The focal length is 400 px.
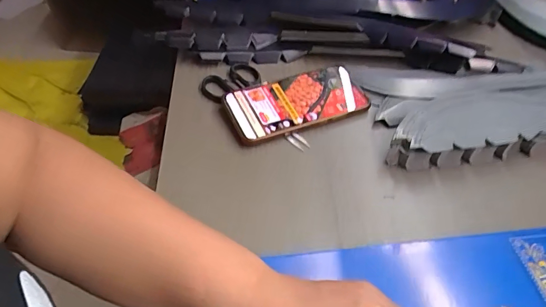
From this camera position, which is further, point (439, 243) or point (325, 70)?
point (325, 70)

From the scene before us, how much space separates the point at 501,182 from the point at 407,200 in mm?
101

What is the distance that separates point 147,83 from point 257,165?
1.200 meters

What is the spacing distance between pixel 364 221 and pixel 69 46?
185.3cm

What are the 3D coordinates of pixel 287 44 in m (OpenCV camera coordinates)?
(0.019, -0.145, 0.532)

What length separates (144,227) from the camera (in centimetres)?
27.0

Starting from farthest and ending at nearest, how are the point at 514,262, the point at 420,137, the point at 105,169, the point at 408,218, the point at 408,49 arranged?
the point at 408,49 → the point at 408,218 → the point at 420,137 → the point at 514,262 → the point at 105,169

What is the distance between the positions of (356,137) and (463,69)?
191 mm

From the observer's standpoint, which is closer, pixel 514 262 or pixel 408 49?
pixel 514 262

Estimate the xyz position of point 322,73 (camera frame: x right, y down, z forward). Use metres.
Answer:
(0.062, -0.099, 0.495)

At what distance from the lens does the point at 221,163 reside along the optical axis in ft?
1.457

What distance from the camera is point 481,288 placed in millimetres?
330

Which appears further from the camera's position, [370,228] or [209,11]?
[209,11]

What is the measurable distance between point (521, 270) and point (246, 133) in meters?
0.283

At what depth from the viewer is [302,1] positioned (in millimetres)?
577

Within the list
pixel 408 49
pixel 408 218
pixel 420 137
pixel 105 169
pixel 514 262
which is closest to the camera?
pixel 105 169

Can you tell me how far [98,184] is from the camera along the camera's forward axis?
28.6 cm

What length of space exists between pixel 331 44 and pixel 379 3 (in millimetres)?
105

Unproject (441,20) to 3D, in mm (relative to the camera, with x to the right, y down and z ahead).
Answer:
(250, -197, 595)

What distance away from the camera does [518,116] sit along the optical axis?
0.442 meters

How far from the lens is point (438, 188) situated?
437 millimetres

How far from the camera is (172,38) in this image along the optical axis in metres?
0.501

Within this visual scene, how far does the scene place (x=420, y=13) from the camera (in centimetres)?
58.7
